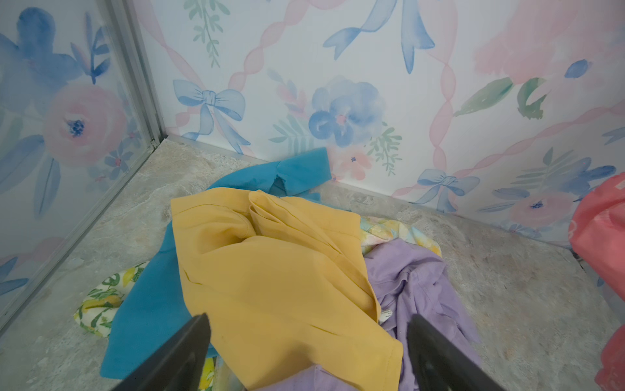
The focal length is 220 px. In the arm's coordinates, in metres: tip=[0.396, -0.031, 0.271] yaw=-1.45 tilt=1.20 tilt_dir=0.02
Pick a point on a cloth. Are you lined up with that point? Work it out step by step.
Cloth: pixel (272, 262)
Where the gripper would land if it went straight down: (263, 372)
Error right in the image ≈ -0.007 m (as if seen from straight overhead; perspective puts the point's pixel right of the landing spot)
Error up in the image ≈ 0.083 m
Image right, in the arm's axes = (cos(yaw), sin(yaw)) = (cos(-1.45), sin(-1.45)) = (0.121, -0.993)
Image up, in the arm's axes = (-sin(yaw), cos(yaw)) = (0.993, 0.121)
Move = error right · image right + error up · image up = -0.007 · (0.121, -0.993) + 0.083 · (0.993, 0.121) = (0.082, 0.017) m
New position = tip + move = (0.396, -0.031) + (0.082, 0.017) = (0.478, -0.014) m
Distance to move = √(0.082² + 0.017²) = 0.084 m
Lined up (within 0.02 m)? 0.084 ≥ 0.02, so no
